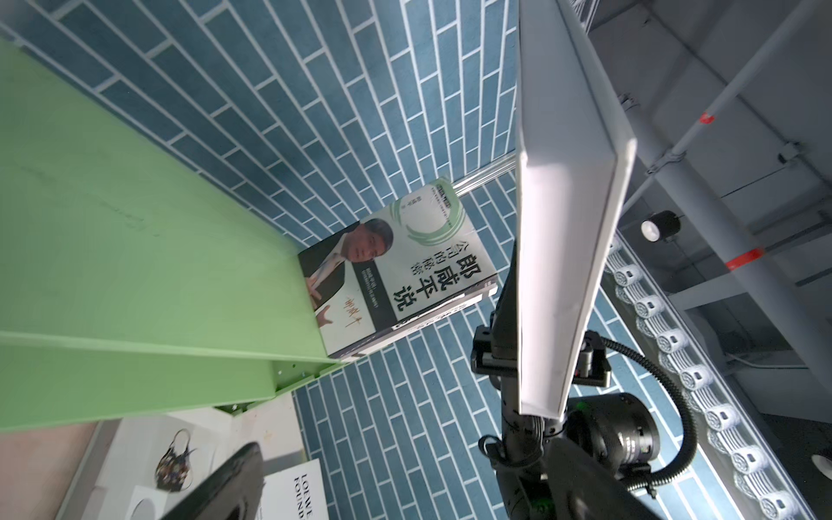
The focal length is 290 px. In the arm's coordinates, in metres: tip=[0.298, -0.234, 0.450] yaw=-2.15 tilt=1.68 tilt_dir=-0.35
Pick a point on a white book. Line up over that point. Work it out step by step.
White book: at (557, 252)
Spot straight below the gripper: below the picture
Gap right in the picture ≈ -0.030 m
Gap up in the picture ≈ 0.013 m
Picture right, in the arm's axes = (cos(yaw), sin(yaw)) = (cos(-2.15), sin(-2.15)) = (-0.547, -0.837)
Picture up, in the arm's axes = (-sin(yaw), cos(yaw)) = (0.837, -0.547)
Move = gap right × picture right + gap up × picture up = -0.030 × (-0.547, -0.837) + 0.013 × (0.837, -0.547) = (0.027, 0.018) m
Goal = tip + move = (0.298, -0.234) + (0.027, 0.018) = (0.325, -0.216) m
Length of the move = √(0.027² + 0.018²) = 0.032 m
Lined up before moving (within 0.02 m)? 0.032 ≥ 0.02, so no
